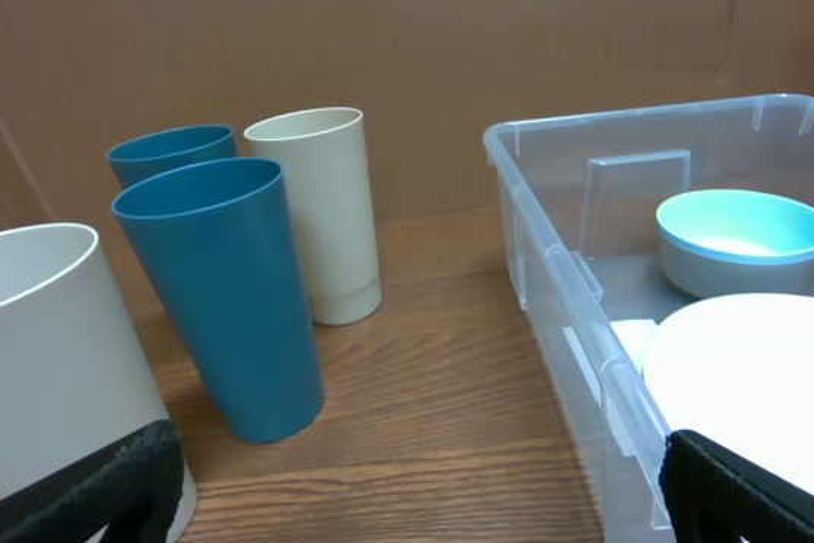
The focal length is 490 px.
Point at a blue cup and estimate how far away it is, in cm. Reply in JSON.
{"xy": [205, 220], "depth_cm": 23.2}
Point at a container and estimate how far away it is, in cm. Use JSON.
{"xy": [594, 166], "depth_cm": 43.4}
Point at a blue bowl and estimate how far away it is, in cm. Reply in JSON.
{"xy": [745, 239], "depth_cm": 41.8}
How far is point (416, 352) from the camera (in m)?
0.39
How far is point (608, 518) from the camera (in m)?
0.23
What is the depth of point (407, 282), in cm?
47.9
